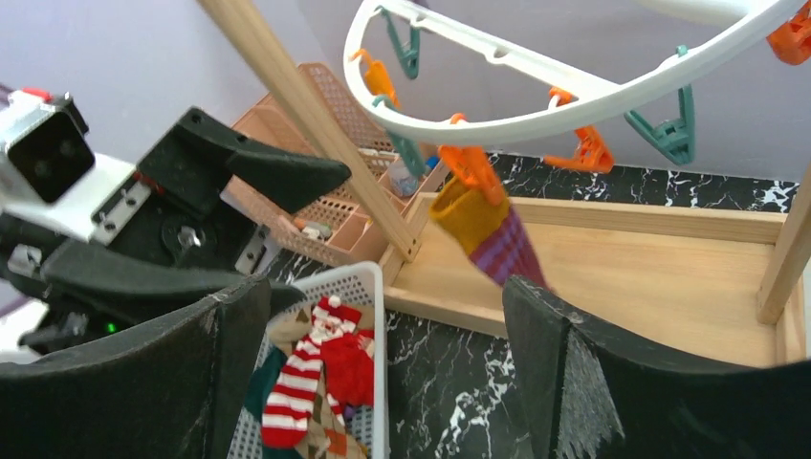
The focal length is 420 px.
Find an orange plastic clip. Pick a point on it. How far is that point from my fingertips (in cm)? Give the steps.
Where the fingertips would meet: pixel (384, 282), depth: about 14.9 cm
Orange plastic clip: pixel (466, 158), depth: about 26.5 cm
Ahead = object depth - fingertip depth = 26.5 - 14.9 = 11.6 cm
Right of the fingertips: about 4.6 cm
Down from the fingertips: about -6.6 cm
Total distance = sqrt(ahead^2 + right^2 + down^2) = sqrt(11.6^2 + 4.6^2 + (-6.6)^2) = 14.1 cm
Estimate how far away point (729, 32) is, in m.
0.194
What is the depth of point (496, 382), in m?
0.576
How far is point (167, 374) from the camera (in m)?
0.083
